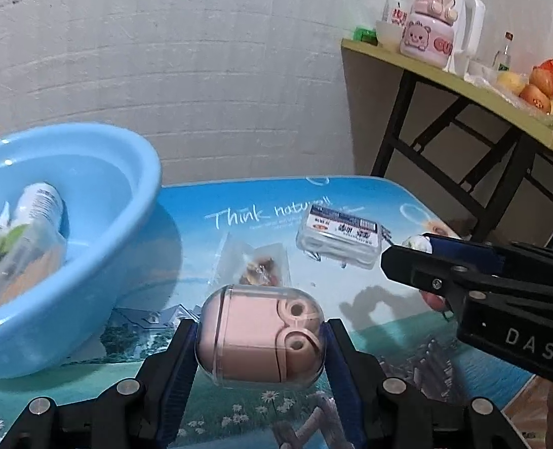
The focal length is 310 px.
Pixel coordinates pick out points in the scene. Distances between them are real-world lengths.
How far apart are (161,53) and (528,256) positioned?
72.7cm

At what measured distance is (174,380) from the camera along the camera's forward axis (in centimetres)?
7.8

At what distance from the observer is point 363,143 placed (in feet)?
3.091

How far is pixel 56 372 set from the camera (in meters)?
0.149

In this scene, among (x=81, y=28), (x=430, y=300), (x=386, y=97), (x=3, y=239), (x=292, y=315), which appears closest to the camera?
(x=292, y=315)

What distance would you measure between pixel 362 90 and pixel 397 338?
78.2cm

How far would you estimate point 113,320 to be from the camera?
19.4cm

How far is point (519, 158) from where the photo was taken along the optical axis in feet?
1.491

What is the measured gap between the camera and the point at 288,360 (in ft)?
0.325

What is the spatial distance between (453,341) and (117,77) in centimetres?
76.0

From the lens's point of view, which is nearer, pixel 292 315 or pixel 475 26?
pixel 292 315

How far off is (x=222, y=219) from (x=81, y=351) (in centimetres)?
18.8

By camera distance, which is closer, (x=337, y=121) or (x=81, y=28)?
(x=81, y=28)

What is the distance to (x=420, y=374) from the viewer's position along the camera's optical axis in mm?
196

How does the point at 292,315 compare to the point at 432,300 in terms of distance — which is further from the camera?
the point at 432,300

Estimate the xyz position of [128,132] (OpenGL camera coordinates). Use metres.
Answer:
(-0.121, 0.078, -0.229)

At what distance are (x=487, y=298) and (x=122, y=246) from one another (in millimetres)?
151

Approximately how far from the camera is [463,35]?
1.712ft

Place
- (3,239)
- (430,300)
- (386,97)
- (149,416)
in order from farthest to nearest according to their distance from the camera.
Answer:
1. (386,97)
2. (430,300)
3. (3,239)
4. (149,416)

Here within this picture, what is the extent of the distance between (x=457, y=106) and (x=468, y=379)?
75.2cm

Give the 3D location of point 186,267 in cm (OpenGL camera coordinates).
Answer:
(-7.5, -3.5, -25.1)

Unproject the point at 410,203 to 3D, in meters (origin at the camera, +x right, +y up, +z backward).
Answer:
(0.195, 0.033, -0.425)

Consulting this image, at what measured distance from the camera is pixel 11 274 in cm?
15.5
